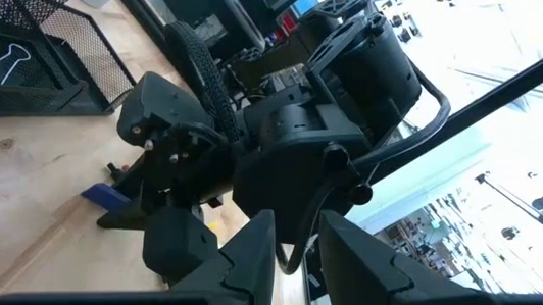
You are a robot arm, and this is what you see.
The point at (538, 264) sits 142 in from the camera.
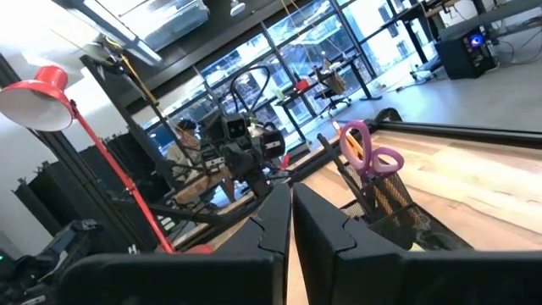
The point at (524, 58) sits 104 in from the camera.
